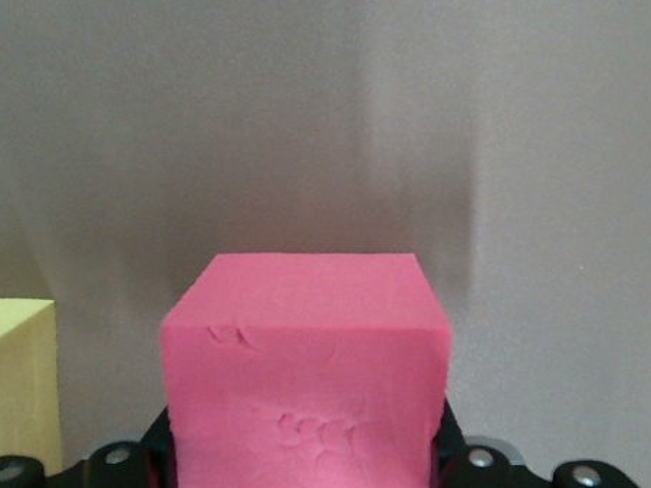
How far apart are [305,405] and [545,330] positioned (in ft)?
0.320

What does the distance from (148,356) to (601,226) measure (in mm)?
150

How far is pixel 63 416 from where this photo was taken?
0.614 feet

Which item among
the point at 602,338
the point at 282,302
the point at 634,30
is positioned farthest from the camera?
the point at 602,338

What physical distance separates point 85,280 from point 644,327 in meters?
0.181

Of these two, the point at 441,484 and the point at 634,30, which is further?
the point at 634,30

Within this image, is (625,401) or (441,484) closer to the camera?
(441,484)

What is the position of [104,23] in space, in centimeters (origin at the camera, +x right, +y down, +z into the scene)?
(-6.4, -6.4, 16.0)

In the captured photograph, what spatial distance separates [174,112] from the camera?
0.544 feet

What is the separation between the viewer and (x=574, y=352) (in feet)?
0.596

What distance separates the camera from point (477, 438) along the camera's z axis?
0.185m

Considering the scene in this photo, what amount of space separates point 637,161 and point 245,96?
123 mm

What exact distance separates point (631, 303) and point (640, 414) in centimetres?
4.0

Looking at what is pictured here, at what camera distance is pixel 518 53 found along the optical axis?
16.1 centimetres

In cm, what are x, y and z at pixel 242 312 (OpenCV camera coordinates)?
(-1.8, 1.5, 12.1)

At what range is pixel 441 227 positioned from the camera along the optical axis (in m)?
0.173

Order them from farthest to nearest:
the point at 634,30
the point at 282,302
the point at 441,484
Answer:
the point at 634,30 → the point at 282,302 → the point at 441,484

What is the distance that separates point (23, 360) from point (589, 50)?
0.189 metres

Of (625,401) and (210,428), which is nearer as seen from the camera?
(210,428)

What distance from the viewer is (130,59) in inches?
6.39

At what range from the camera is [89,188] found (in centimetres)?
17.1

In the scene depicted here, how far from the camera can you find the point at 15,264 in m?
0.176

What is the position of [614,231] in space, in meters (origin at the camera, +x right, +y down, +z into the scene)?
(0.092, -0.004, 0.173)
